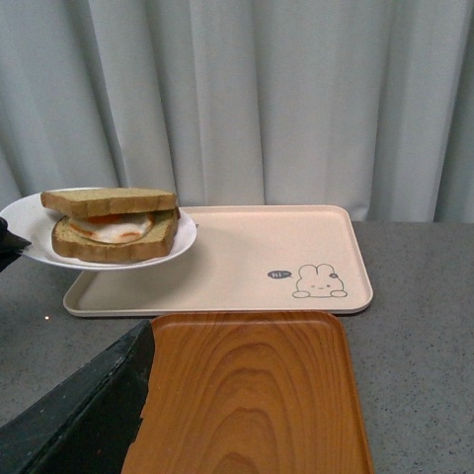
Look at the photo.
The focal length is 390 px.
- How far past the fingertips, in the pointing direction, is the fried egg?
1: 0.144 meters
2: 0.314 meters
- 2
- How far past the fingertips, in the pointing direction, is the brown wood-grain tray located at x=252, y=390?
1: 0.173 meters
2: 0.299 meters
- 1
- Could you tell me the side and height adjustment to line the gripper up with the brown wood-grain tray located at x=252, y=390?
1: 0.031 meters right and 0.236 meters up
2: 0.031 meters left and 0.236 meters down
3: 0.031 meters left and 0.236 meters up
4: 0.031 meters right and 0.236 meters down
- 2
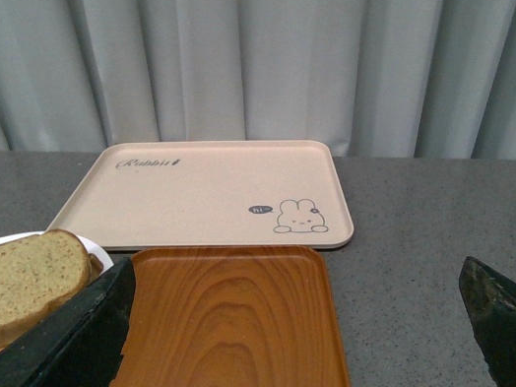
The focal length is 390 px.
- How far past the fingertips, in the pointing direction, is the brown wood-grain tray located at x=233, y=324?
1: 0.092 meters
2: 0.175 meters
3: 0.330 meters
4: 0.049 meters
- 2
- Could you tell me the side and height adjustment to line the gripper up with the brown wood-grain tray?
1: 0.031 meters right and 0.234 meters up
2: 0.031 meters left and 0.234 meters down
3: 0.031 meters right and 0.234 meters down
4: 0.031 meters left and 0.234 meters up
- 2
